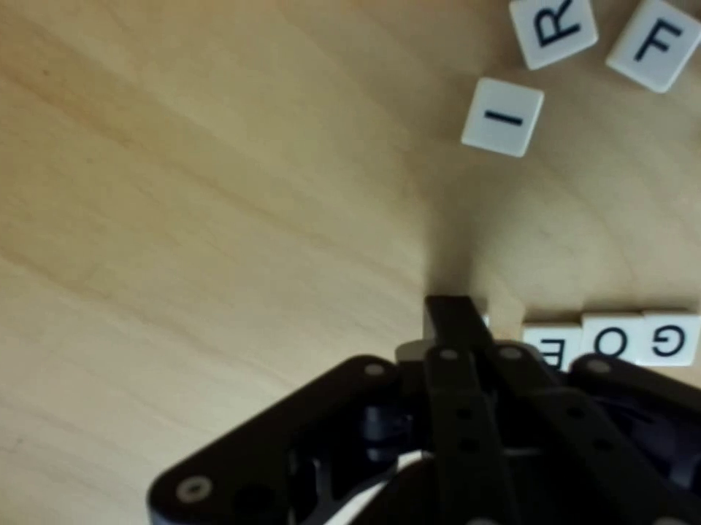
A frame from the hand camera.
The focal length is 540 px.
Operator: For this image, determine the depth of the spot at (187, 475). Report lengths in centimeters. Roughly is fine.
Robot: About 9 cm.
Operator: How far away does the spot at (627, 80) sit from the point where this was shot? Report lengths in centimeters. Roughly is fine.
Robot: About 15 cm.
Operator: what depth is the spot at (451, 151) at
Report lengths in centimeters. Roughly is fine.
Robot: About 16 cm.
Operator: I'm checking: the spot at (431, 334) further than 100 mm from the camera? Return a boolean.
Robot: True
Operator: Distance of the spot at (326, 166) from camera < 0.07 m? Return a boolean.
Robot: False
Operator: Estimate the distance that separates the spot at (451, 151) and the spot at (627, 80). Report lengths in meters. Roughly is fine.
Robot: About 0.05 m.
